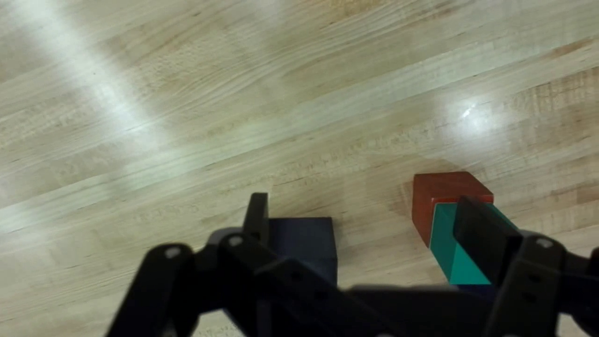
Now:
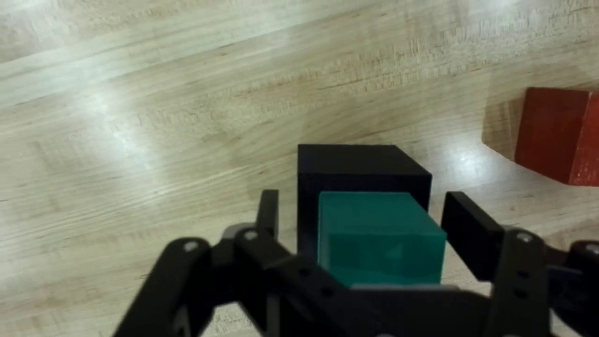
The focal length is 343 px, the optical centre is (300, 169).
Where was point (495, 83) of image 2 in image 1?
[392, 173]
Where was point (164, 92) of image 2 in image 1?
[173, 195]
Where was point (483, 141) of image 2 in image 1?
[388, 209]
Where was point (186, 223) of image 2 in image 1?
hidden
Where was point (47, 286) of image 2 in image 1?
[111, 315]
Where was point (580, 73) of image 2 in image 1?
[449, 163]
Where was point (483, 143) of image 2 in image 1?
[389, 210]
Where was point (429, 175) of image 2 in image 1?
[335, 257]
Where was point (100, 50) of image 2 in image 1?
[129, 173]
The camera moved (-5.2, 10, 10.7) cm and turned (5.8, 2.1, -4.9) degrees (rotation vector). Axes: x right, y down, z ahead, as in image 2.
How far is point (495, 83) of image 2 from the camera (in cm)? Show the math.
Same point in image 1: (392, 173)
Lens distortion: small
With the camera's turn undone = (392, 173) rotated by (-5.8, -2.1, 4.9) degrees = (377, 215)
Disparity in y = 215 - 83 = 132 px
Pixels from centre = 215 - 169 = 46 px
Depth = (focal length * move down - pixels from centre * move ahead) / disparity = (343 * 10 - 46 * 10.7) / 132 = (3430 - 492.2) / 132 = 2937.8 / 132 = 22.3 cm
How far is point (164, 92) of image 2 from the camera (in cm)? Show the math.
Same point in image 1: (173, 195)
Lens distortion: small
With the camera's turn undone = (173, 195) rotated by (-5.8, -2.1, 4.9) degrees = (154, 219)
Disparity in y = 219 - 92 = 127 px
Pixels from centre = 219 - 169 = 50 px
Depth = (focal length * move down - pixels from centre * move ahead) / disparity = (343 * 10 - 50 * 10.7) / 127 = (3430 - 535) / 127 = 2895 / 127 = 22.8 cm
